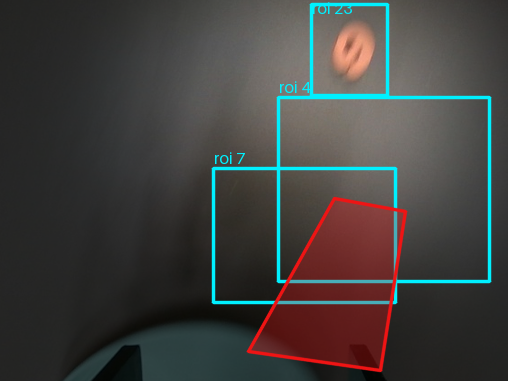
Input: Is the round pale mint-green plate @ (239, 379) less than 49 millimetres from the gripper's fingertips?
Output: nope
